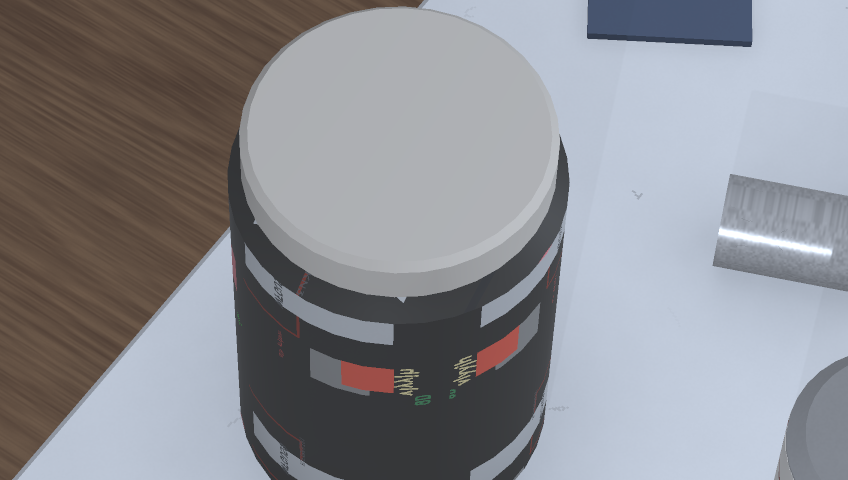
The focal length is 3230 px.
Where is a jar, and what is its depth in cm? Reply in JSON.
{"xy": [396, 251], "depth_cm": 76.7}
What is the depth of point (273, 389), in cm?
83.5
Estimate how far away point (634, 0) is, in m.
0.974
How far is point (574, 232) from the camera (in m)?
0.933
